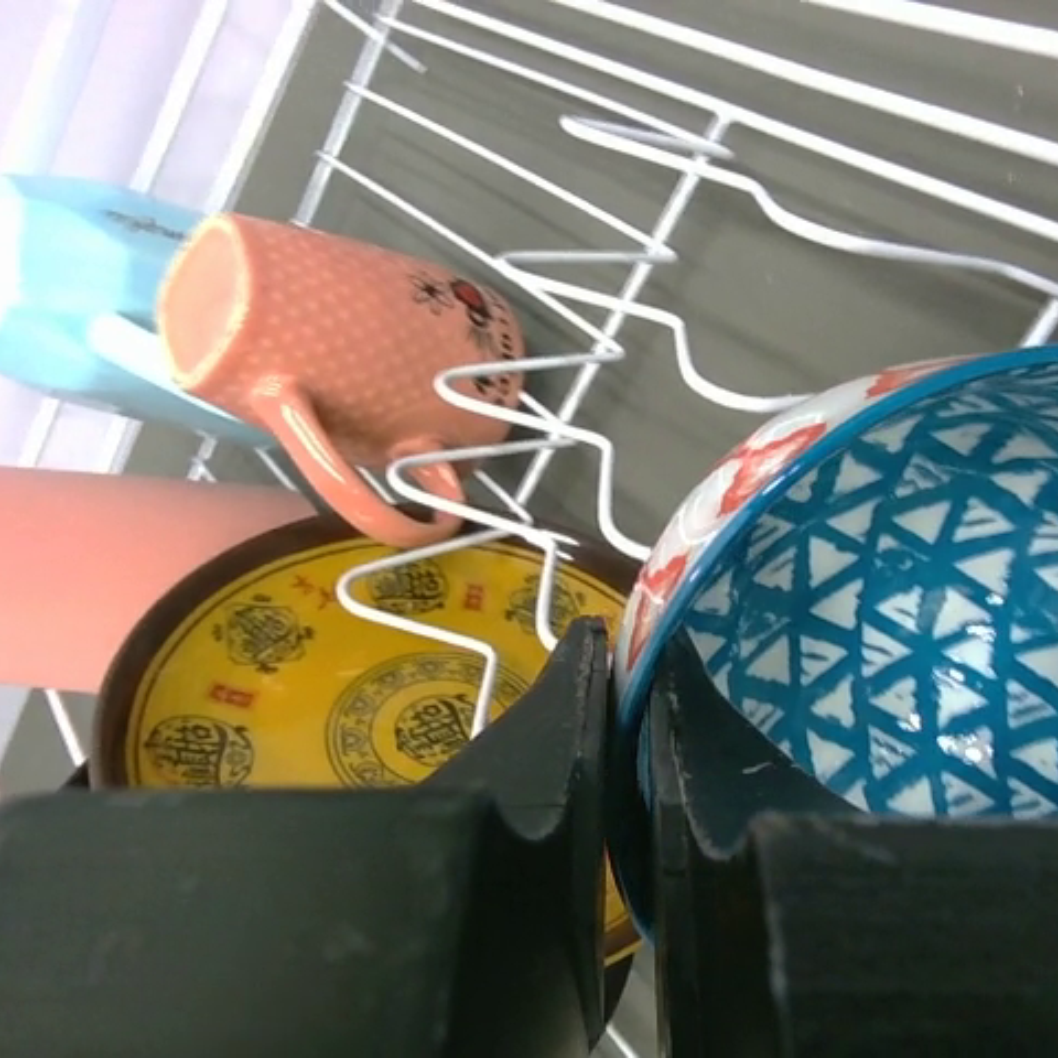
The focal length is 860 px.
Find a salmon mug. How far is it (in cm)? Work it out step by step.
Location: (318, 336)
Endpoints: (166, 281), (489, 442)
Apparent span = sqrt((489 - 166)^2 + (442 - 281)^2) = 361 px
Real span ≈ 9.8 cm
Depth = focal length * real span / apparent span = 860 * 9.8 / 361 = 23.3 cm
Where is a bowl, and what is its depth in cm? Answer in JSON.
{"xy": [970, 583], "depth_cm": 17.0}
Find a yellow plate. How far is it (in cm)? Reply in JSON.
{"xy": [245, 682], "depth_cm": 20.9}
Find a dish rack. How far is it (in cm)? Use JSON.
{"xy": [430, 38], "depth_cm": 35.8}
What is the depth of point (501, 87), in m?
0.33
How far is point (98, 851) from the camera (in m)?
0.03
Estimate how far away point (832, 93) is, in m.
0.25
